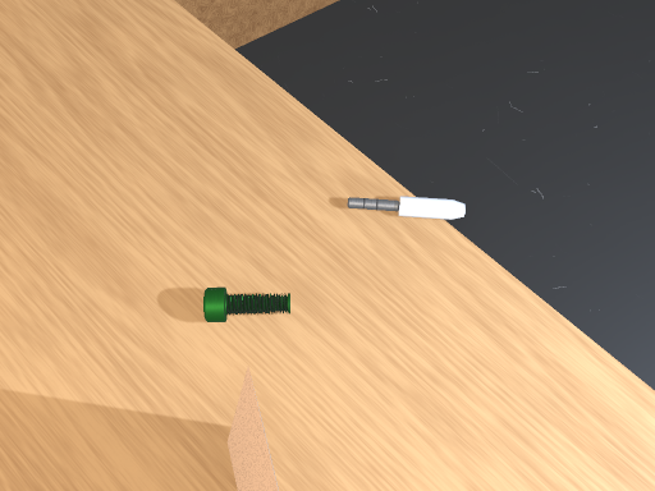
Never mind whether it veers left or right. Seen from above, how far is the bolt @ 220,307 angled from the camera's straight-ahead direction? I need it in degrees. 89
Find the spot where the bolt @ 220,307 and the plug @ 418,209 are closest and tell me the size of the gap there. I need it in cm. 6.6
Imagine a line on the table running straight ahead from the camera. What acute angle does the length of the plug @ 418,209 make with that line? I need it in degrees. 85
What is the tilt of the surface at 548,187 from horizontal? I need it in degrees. 0
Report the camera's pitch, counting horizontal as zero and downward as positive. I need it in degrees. 61
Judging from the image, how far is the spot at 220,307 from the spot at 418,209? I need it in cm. 12.6
